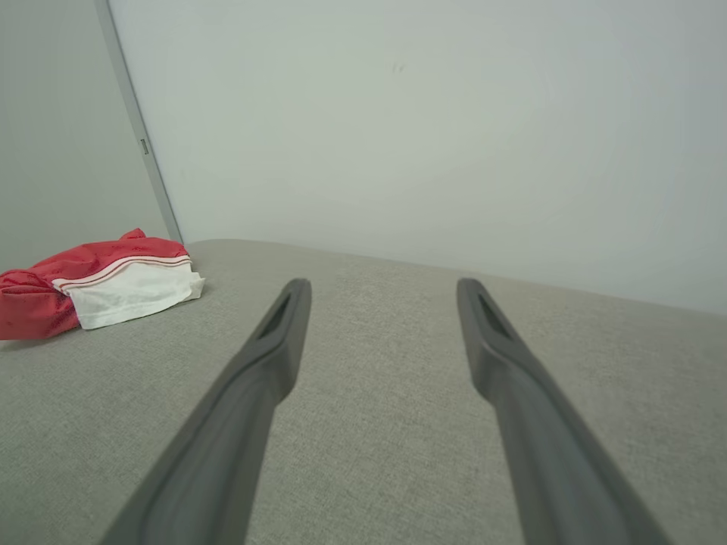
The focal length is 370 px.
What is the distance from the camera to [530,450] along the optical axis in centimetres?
6.4

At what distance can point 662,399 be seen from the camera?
0.797ft

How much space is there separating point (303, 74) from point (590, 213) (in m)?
0.525

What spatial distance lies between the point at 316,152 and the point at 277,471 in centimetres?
58.7

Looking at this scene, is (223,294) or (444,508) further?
(223,294)

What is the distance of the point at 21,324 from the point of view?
387 millimetres

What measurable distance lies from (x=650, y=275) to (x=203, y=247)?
0.695 meters

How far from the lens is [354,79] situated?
23.80 inches

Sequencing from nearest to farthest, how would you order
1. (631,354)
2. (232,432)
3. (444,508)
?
(232,432) → (444,508) → (631,354)

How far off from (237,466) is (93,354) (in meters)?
0.398

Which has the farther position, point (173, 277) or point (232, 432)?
point (173, 277)

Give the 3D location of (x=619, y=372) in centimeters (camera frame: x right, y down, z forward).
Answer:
(19.7, 7.7, 27.1)

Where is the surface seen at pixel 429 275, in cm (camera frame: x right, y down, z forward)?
(8.2, 0.4, 46.2)

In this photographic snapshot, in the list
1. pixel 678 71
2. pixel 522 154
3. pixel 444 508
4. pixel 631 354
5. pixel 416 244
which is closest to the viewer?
pixel 444 508

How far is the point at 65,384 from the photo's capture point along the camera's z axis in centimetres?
33.8

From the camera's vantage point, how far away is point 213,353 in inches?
13.67

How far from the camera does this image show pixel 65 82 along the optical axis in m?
0.780

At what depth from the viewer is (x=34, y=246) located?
785 mm

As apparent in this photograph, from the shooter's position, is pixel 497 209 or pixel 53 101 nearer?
pixel 497 209

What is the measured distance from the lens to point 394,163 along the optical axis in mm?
625

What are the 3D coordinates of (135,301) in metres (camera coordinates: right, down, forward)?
(-0.261, 0.033, 0.430)

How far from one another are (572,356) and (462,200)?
13.85 inches

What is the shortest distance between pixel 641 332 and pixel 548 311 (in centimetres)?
8.0
